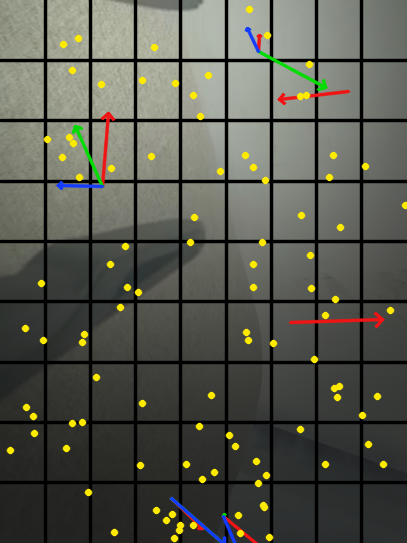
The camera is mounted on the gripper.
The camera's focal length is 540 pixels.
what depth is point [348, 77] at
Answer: ~48.4 centimetres
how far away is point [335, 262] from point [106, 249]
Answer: ~64.9 centimetres
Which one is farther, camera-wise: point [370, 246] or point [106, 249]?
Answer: point [370, 246]
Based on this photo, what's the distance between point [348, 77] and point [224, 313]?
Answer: ~25.2 centimetres
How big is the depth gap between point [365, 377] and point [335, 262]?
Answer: ~17.8 centimetres
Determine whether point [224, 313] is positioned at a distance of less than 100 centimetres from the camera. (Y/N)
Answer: Y
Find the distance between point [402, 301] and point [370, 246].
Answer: ~10.5 centimetres
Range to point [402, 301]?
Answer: ~71.6 centimetres
